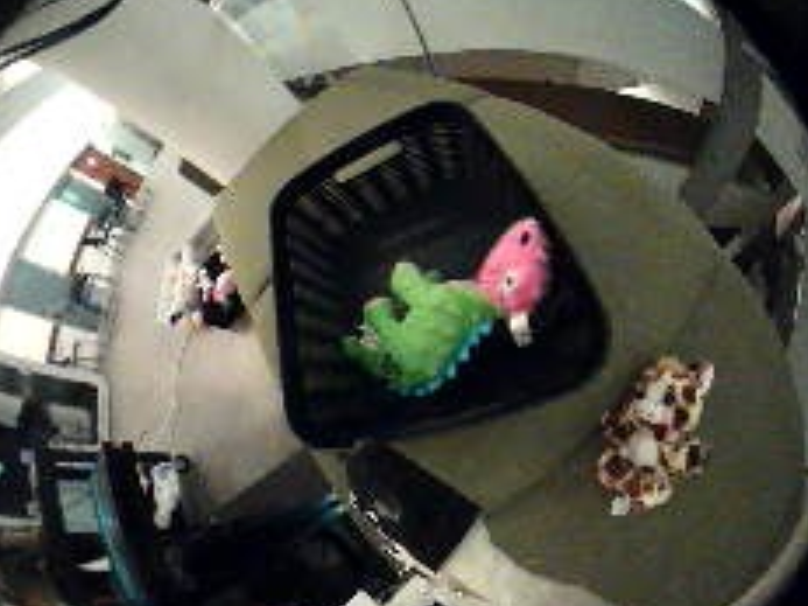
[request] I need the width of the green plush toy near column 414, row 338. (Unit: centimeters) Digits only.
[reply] 11.8
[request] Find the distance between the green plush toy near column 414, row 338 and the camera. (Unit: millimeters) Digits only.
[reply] 275
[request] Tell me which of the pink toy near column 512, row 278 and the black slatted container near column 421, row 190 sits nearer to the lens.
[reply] pink toy
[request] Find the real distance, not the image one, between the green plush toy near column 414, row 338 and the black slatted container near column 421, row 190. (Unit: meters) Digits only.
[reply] 0.286
